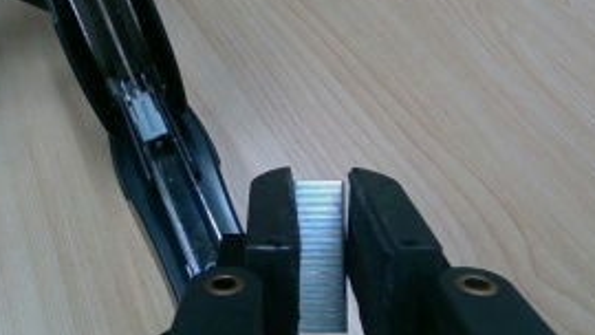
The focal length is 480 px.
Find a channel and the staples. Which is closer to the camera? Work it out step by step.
Channel: pixel (153, 150), depth ≈ 22.7 cm
Staples: pixel (320, 250), depth ≈ 10.0 cm
Comparison: 10.0 < 22.7
Answer: staples
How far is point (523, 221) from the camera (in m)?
0.237
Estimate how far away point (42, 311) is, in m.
0.225
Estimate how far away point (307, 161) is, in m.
0.266
